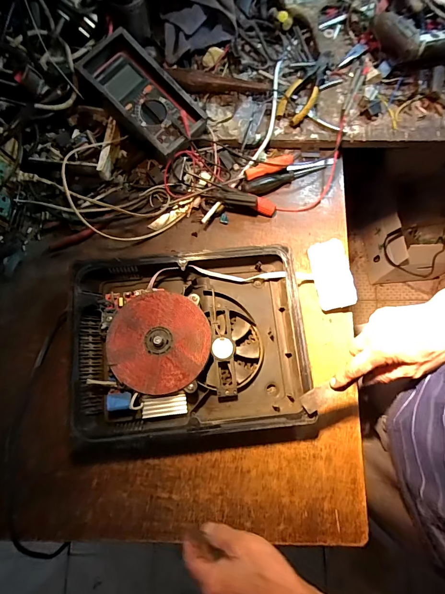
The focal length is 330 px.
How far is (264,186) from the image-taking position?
1.845 ft

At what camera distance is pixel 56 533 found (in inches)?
17.25

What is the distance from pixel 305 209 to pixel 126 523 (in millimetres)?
555

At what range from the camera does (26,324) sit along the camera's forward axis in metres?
0.51

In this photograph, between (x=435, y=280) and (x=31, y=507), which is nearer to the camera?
(x=31, y=507)

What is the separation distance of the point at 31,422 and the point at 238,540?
32.8 cm

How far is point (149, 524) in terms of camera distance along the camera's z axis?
45.3cm

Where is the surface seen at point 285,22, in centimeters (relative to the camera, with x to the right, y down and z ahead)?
(11.4, -49.7, 59.3)

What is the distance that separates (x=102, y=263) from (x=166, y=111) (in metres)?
0.28

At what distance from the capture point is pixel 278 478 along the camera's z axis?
18.60 inches

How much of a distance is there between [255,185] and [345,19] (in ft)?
1.27

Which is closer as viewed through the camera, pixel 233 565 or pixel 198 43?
pixel 233 565

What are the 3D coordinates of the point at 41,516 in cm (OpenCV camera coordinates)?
(-24.1, 29.4, 43.8)

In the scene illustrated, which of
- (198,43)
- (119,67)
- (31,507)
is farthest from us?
(198,43)

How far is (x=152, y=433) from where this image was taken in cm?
43.1

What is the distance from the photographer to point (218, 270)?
52.8 centimetres

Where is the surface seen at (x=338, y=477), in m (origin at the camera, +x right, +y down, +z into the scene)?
(0.168, 0.261, 0.476)

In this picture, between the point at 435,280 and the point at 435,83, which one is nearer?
the point at 435,83

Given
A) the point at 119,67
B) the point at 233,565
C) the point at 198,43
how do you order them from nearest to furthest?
the point at 233,565 < the point at 119,67 < the point at 198,43

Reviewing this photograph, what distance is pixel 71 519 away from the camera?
44.6cm

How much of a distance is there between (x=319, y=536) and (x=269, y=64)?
78.1cm

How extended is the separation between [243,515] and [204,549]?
0.10m

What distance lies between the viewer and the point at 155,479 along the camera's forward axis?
46.8cm
